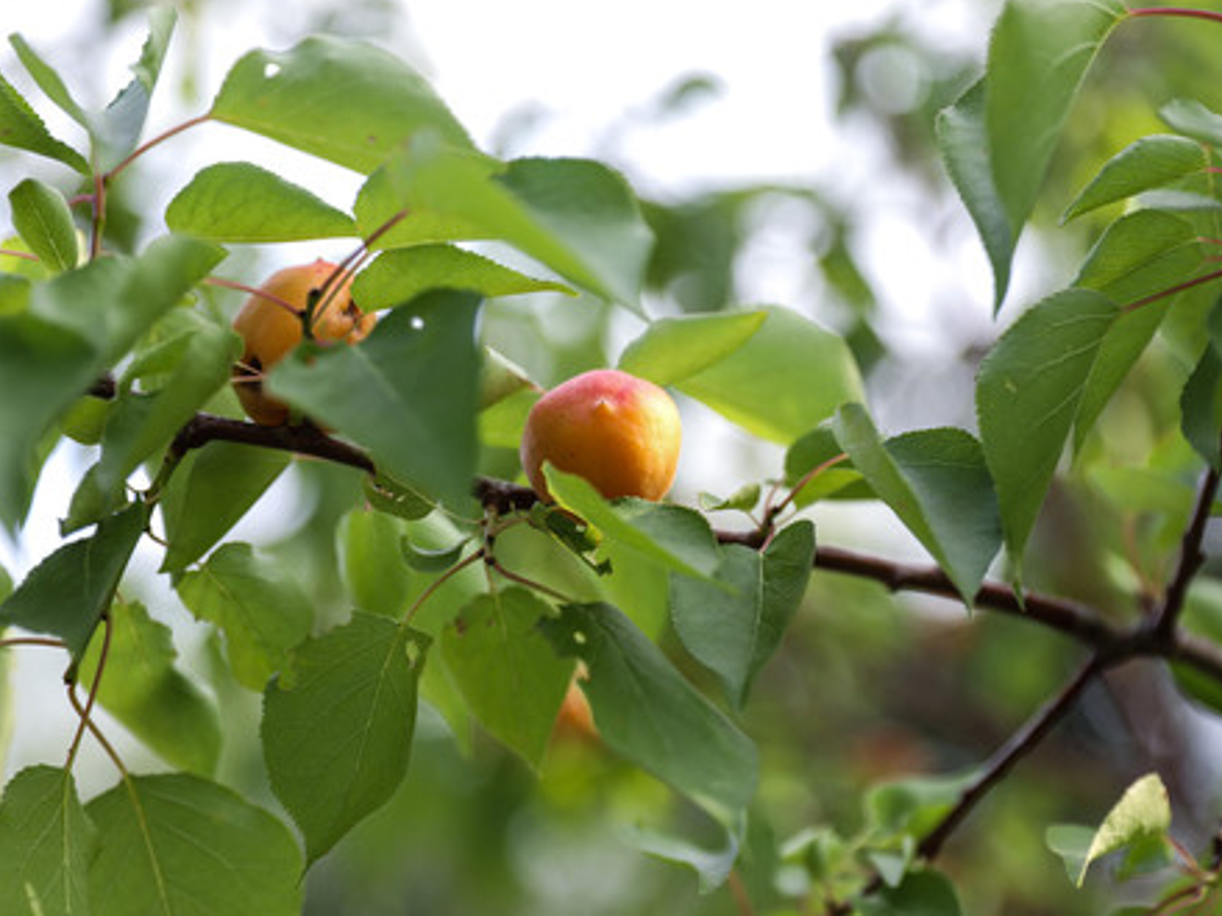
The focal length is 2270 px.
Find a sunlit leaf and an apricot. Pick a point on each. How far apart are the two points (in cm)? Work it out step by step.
Sunlit leaf: at (335, 101), depth ≈ 54.5 cm
Apricot: at (605, 435), depth ≈ 55.6 cm
Gap in the image plane ≈ 10.3 cm
Depth gap = 55.6 − 54.5 = 1.1 cm
Straight-line distance = √(gap in the image plane² + depth gap²) = √(10.3² + 1.1²) = 10.4 cm
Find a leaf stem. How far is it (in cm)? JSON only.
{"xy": [1209, 18], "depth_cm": 52.5}
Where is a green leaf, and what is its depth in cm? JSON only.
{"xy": [1025, 96], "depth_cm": 48.3}
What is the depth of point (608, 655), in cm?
55.1
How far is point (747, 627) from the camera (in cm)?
52.6
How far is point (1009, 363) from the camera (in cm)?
52.4
